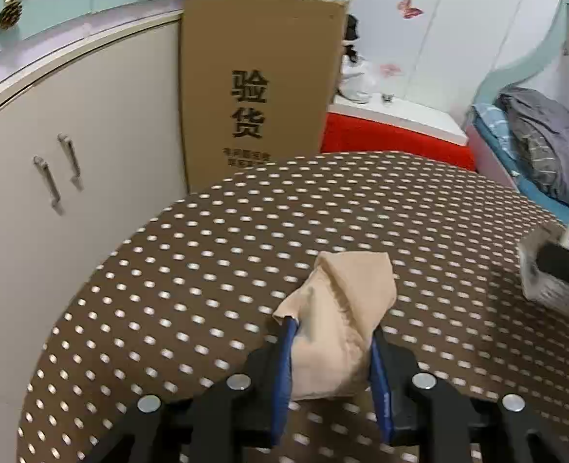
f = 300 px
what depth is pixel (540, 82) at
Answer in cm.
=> It's about 104.7 cm away.
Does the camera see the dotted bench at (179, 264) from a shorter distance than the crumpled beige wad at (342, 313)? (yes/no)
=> No
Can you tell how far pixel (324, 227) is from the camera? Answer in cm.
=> Pixel (324, 227) sits about 19.1 cm away.
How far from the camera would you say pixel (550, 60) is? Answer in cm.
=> 92.5 cm.
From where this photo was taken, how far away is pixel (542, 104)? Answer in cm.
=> Looks like 96.0 cm.
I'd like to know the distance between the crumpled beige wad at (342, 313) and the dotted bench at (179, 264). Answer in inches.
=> Roughly 3.8 in.
